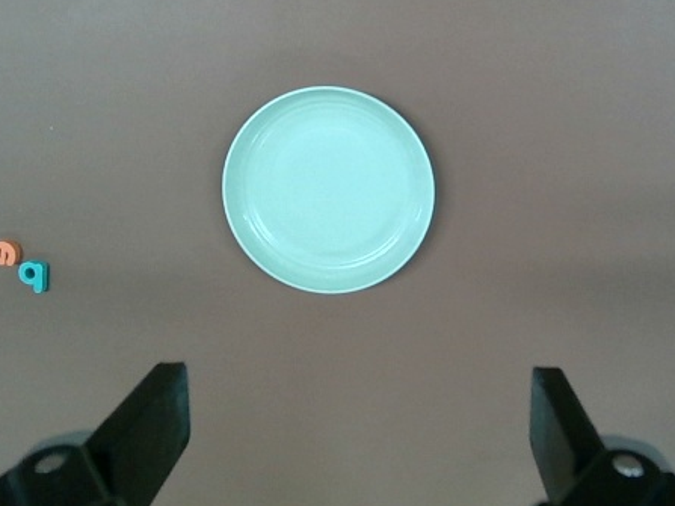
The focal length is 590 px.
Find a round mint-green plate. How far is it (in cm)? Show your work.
Pixel: (328, 175)
Edges: (222, 189), (434, 189)
Size in pixels = 434 − 222 = 212 px
True size ≈ 19.9 cm
Distance from the camera = focal length × true size ÷ size in pixels = 590 × 19.9 ÷ 212 = 55.4 cm
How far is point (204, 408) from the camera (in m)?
0.615
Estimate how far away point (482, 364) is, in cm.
59.4
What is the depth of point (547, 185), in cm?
56.1
